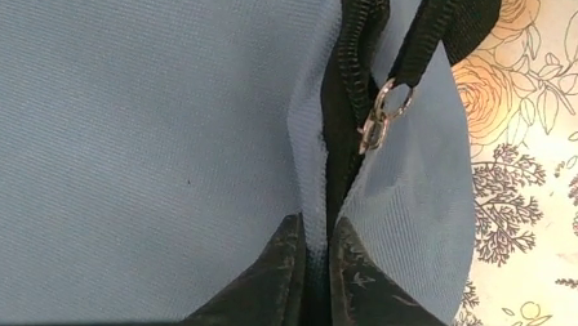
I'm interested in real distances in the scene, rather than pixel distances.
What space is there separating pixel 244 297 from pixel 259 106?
0.234ft

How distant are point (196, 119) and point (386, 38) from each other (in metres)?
0.059

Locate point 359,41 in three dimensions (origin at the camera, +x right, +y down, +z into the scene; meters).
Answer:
(0.016, -0.028, 0.128)

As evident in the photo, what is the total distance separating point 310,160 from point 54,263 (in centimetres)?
9.7

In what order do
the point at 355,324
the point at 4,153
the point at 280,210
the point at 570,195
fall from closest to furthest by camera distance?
the point at 355,324
the point at 280,210
the point at 4,153
the point at 570,195

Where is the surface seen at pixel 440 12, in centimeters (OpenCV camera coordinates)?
(3.0, -3.0, 10.9)

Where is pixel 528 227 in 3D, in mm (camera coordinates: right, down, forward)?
(96, 26, 216)

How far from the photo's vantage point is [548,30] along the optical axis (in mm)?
213

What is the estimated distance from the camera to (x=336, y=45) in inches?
5.08

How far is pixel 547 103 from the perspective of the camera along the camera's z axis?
213mm

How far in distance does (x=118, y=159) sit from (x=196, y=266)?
39 mm

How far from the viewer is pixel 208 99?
15.7 centimetres

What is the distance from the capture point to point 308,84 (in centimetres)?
13.4

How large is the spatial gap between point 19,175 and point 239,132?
0.074 m

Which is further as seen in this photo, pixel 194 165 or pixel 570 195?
pixel 570 195

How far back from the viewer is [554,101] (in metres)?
0.213

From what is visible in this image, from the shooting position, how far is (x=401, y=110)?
0.414 feet

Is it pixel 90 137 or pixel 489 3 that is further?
pixel 489 3

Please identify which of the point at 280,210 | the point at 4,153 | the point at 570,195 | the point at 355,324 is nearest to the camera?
the point at 355,324

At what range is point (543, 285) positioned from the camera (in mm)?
214

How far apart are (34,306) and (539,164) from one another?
0.621 feet

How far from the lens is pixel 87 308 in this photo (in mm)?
177

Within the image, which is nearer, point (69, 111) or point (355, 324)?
point (355, 324)
